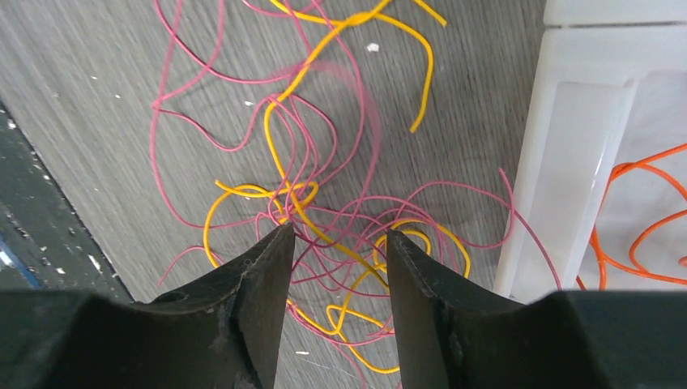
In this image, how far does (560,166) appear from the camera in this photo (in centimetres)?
11.8

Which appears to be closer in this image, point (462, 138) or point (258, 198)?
point (462, 138)

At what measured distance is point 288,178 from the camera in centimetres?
17.7

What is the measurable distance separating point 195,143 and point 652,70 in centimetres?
17.8

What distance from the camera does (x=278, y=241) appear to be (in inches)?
4.78

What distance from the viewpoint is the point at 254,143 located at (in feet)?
0.563

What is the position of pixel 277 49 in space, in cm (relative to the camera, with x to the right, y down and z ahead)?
(-3.0, -6.4, 15.2)

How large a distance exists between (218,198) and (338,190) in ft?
0.214

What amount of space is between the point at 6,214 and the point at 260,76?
0.613 feet

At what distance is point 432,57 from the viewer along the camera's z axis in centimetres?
14.4

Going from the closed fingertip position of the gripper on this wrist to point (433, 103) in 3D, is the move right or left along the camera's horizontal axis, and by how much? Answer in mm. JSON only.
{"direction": "right", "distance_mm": 42}

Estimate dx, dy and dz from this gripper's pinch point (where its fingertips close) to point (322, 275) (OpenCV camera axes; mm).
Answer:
(-10, 29, 50)

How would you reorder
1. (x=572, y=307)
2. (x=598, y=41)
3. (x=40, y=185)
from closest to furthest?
(x=572, y=307)
(x=598, y=41)
(x=40, y=185)

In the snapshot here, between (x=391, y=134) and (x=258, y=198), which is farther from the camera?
(x=258, y=198)

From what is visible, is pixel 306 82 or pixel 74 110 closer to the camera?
pixel 306 82

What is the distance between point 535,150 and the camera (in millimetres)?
122

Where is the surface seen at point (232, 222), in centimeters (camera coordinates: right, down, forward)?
(-6.2, 1.5, 19.2)

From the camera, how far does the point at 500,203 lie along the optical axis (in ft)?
0.552

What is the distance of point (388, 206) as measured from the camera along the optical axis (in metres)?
0.176

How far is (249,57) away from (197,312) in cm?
12.9

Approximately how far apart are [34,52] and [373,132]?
0.167 m

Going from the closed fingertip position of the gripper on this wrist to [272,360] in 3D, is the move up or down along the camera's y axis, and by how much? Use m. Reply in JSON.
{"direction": "down", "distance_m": 0.036}

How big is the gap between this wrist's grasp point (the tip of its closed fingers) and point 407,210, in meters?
0.044

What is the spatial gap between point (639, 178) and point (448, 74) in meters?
0.096

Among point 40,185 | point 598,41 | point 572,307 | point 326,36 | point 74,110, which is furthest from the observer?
point 40,185

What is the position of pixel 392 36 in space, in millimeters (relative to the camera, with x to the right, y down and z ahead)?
(19, -66, 144)

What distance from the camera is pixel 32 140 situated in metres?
0.187
